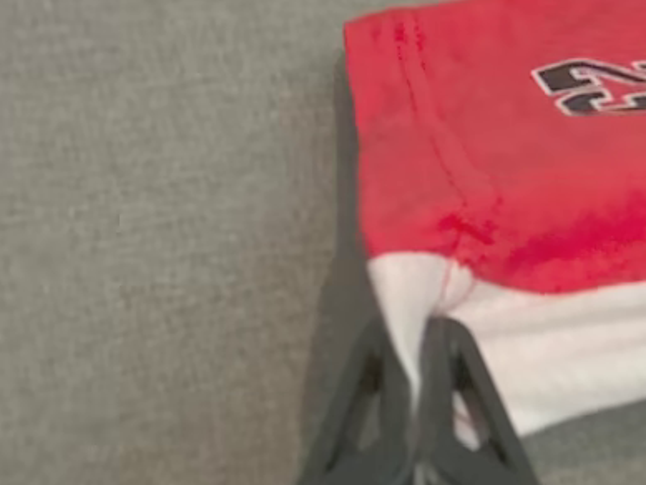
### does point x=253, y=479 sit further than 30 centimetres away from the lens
no

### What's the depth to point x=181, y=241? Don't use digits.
twenty centimetres

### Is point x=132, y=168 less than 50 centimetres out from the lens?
yes

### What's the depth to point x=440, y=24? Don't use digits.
twenty-one centimetres

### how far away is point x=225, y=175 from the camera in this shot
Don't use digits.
twenty-one centimetres

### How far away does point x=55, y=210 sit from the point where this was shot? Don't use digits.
twenty centimetres

